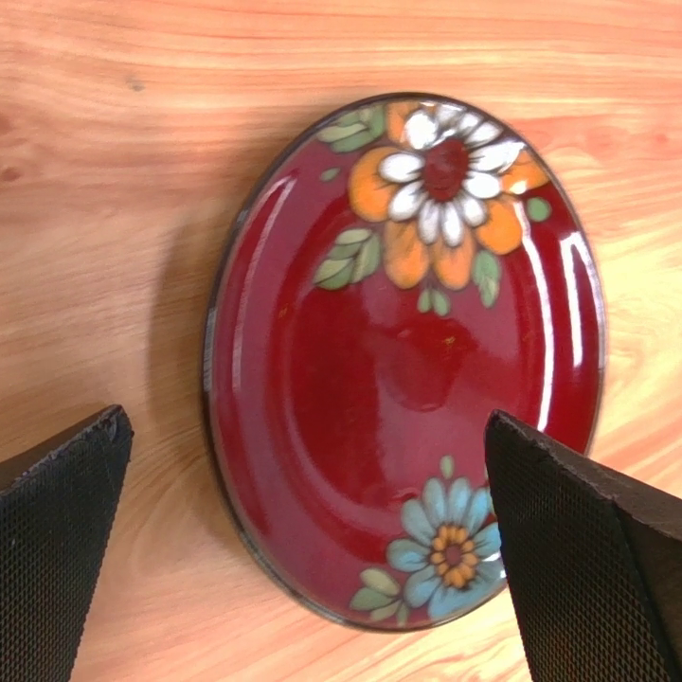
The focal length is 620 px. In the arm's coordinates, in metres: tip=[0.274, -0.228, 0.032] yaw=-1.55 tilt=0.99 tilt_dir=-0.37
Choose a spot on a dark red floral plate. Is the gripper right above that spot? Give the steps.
Dark red floral plate: at (408, 311)
Where the gripper would land: (271, 418)
Offset right in the picture ≈ 0.049 m
Offset up in the picture ≈ 0.031 m
Picture right, in the arm's axes = (cos(yaw), sin(yaw)) = (cos(-1.55), sin(-1.55)) = (0.021, -1.000)
Picture up, in the arm's axes = (-sin(yaw), cos(yaw)) = (1.000, 0.021)
Move = offset right * picture right + offset up * picture up = 0.049 * (0.021, -1.000) + 0.031 * (1.000, 0.021) = (0.032, -0.048) m
New position = tip + move = (0.274, -0.228) + (0.032, -0.048) = (0.306, -0.276) m
Distance to move = sqrt(0.032^2 + (-0.048)^2) = 0.058 m
Lined up (within 0.02 m)? 0.058 >= 0.02, so no
